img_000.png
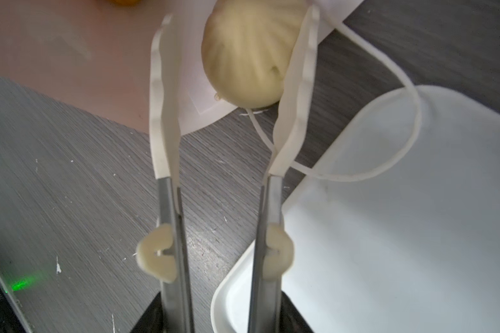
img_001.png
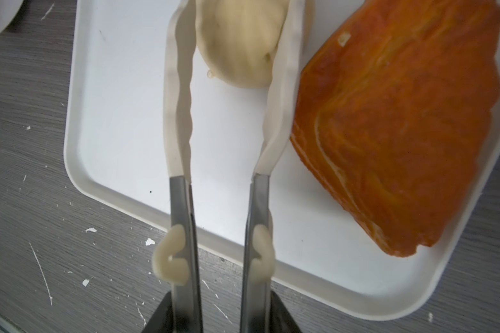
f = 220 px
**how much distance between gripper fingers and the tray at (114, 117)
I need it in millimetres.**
181 mm

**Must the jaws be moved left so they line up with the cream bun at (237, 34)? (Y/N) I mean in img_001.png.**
N

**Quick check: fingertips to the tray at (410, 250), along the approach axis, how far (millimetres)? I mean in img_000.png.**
40 mm

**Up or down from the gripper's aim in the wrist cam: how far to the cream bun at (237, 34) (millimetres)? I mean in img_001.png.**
100 mm up

